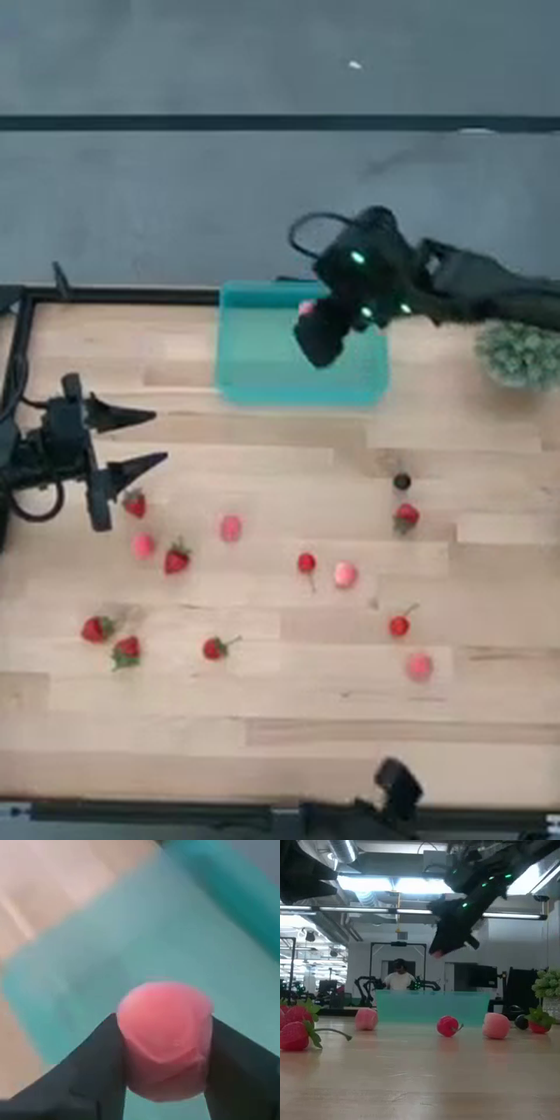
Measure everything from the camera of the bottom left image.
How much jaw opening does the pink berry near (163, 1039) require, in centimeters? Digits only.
2
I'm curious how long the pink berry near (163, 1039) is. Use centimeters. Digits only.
3
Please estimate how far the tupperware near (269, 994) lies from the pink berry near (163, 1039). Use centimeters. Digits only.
20
